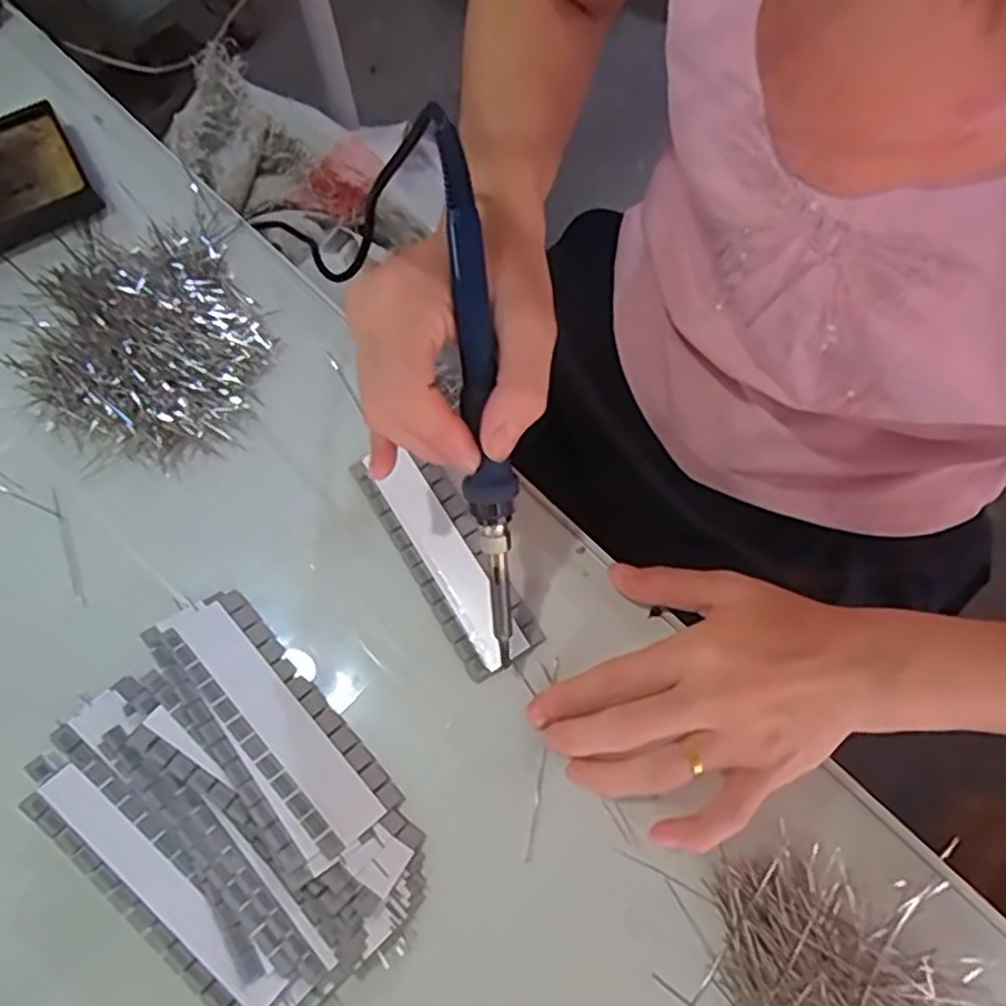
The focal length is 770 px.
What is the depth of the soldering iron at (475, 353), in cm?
30.5
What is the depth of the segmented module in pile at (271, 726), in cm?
34.3
